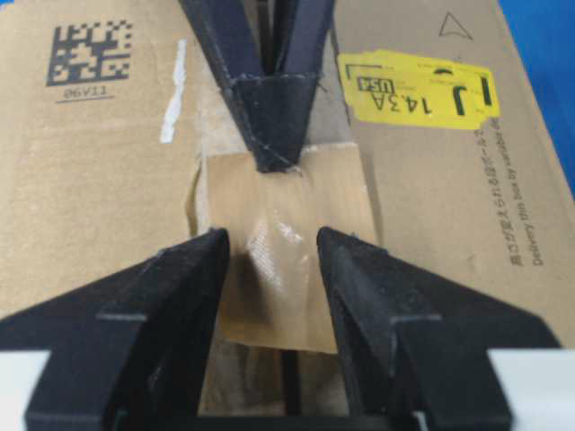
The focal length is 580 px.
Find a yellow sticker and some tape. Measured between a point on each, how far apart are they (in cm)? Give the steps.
Yellow sticker: pixel (418, 90), depth: about 21.0 cm
Tape: pixel (272, 238), depth: about 16.5 cm
Difference in the image plane: about 7.3 cm
Depth difference = 21.0 - 16.5 = 4.5 cm
Distance = sqrt(difference in the image plane^2 + depth difference^2) = sqrt(7.3^2 + 4.5^2) = 8.6 cm
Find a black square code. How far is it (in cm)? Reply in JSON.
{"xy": [88, 52], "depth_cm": 22.3}
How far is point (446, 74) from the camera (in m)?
0.215
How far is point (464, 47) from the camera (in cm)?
22.5
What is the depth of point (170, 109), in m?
0.209
